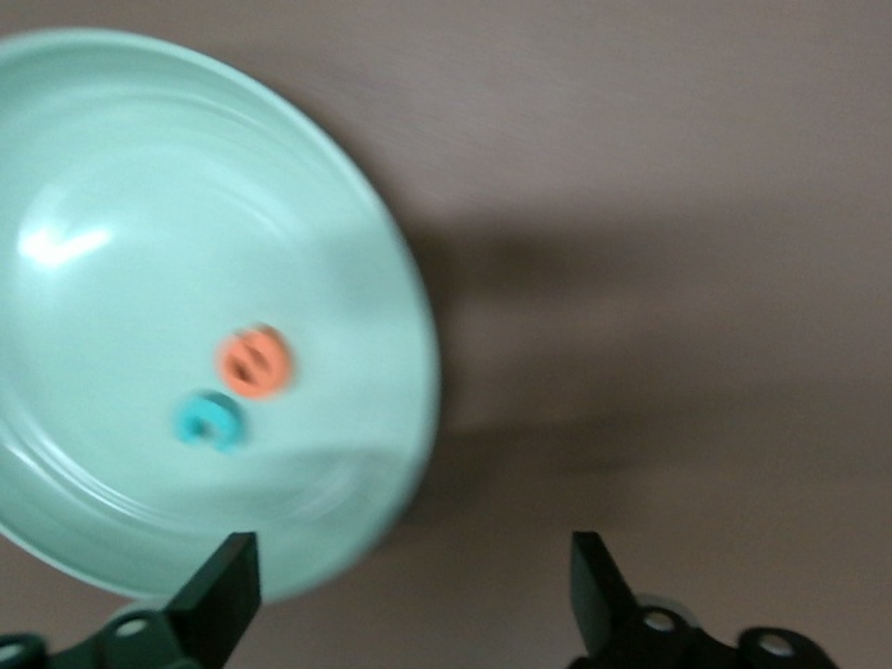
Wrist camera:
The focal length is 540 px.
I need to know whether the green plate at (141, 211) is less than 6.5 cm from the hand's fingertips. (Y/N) N
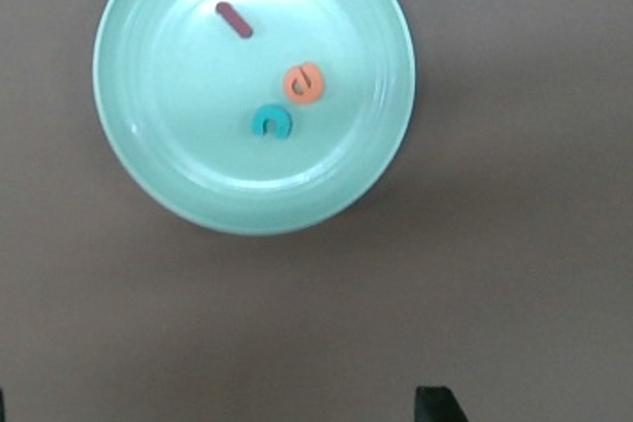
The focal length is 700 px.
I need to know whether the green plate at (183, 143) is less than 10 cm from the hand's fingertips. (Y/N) N
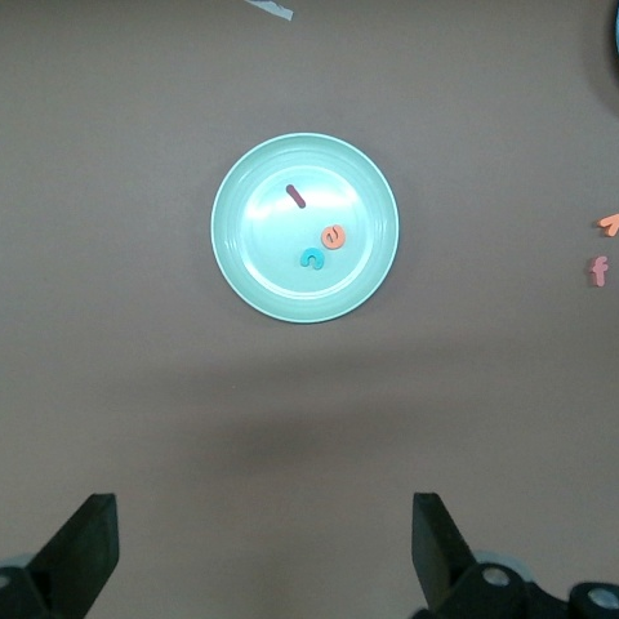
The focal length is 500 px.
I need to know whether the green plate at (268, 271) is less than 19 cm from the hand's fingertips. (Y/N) N
